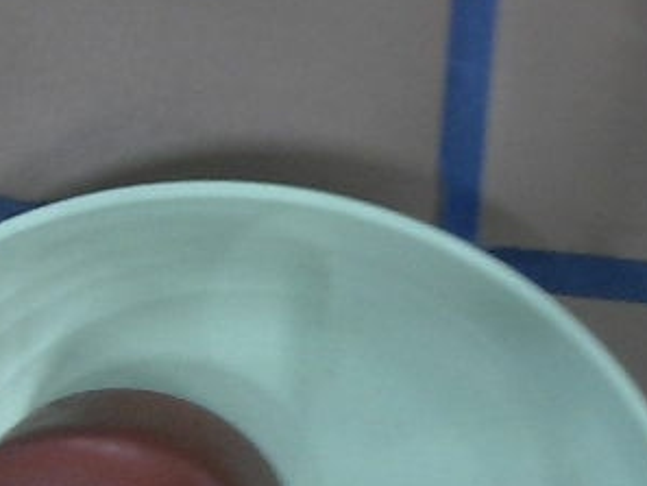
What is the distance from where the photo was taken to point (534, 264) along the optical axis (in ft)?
0.679

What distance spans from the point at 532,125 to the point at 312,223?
1.95 inches

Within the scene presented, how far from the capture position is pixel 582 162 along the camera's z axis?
0.203m

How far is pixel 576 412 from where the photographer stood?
0.204m

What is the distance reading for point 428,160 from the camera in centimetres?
20.4

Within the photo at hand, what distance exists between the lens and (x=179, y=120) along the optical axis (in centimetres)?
20.6

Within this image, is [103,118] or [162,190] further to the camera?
[103,118]

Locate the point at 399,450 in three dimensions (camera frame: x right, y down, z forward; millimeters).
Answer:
(16, 44, 212)

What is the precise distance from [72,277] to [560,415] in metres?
0.101

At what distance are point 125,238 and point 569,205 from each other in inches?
3.48

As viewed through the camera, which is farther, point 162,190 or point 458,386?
point 458,386

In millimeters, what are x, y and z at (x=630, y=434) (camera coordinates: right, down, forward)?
(63, 39, 202)

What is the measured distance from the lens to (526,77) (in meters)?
0.201

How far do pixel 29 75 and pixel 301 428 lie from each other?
0.089 meters

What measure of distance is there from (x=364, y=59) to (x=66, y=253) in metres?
0.068

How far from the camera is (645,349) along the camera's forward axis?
208 millimetres

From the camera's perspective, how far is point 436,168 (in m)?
0.205

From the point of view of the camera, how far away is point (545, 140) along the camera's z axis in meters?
0.202

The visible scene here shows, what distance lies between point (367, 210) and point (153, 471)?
67mm

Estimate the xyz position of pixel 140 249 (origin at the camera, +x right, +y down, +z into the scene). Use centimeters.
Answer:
(-3.5, 0.1, 19.8)
